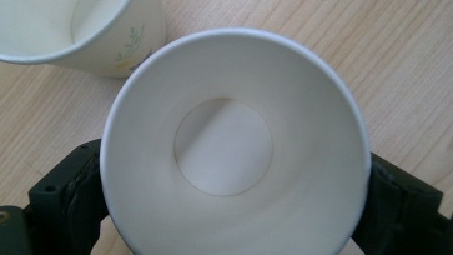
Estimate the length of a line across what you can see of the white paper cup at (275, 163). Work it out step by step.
Actual size ≈ 7.5 cm
Edges: (100, 163), (370, 163)
Size in the image = 370 - 100 = 270 px
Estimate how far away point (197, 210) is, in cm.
11.4
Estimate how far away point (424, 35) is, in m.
0.138
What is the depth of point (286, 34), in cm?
14.4
